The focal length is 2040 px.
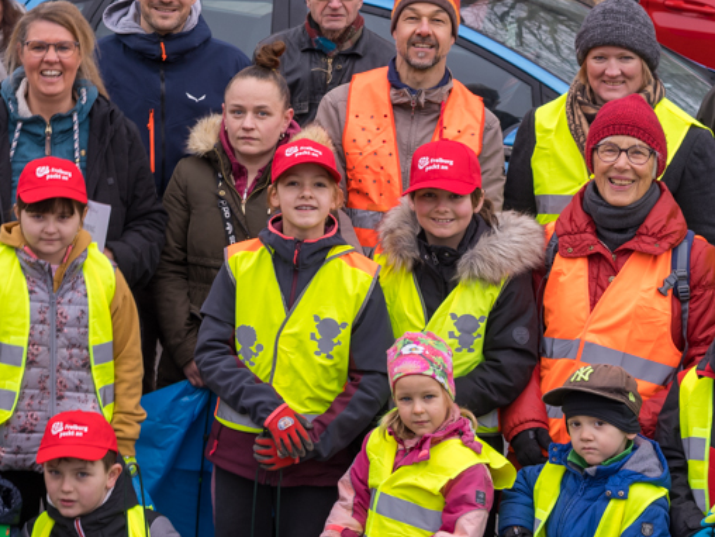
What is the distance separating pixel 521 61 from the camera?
7.89 m

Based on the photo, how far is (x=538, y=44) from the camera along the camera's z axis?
8.10 m

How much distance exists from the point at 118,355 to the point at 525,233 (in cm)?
122

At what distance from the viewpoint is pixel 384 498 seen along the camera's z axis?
535 centimetres

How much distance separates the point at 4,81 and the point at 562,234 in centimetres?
181

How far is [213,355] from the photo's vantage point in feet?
18.6

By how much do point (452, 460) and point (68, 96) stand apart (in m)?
1.73

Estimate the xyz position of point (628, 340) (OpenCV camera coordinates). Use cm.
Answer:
(73, 19, 555)

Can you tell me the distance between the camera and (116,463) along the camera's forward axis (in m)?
5.44

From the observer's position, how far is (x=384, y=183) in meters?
6.30

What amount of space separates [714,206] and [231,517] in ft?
5.62

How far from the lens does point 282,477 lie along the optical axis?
5.67 metres

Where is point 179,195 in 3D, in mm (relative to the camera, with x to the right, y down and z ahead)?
(-544, -223, 6194)

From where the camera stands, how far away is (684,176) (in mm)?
6134

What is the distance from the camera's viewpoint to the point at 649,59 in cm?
638

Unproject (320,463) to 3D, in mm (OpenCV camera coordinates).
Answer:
(-105, 537, 5654)
